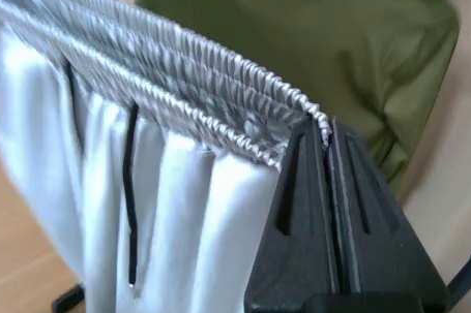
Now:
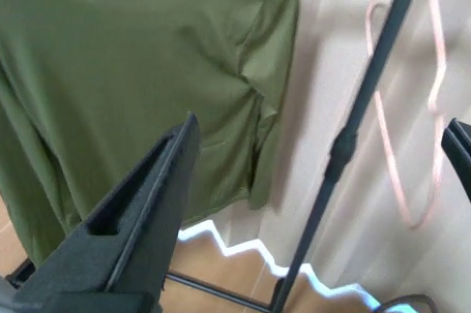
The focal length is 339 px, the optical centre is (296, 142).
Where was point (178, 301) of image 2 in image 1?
out of view
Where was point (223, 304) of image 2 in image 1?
out of view
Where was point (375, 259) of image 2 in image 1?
out of view
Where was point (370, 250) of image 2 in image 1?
out of view
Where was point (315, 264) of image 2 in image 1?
out of view
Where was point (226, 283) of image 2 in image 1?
out of view
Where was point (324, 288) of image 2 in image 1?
out of view
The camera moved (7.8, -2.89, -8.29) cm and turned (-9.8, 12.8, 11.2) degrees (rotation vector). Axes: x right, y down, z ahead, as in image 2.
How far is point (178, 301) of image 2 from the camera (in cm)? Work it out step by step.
Match in image 1: out of view, so can't triangulate
Depth by eye: about 98.7 cm
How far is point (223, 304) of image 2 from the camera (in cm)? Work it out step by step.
Match in image 1: out of view, so can't triangulate
Depth by eye: about 101.0 cm
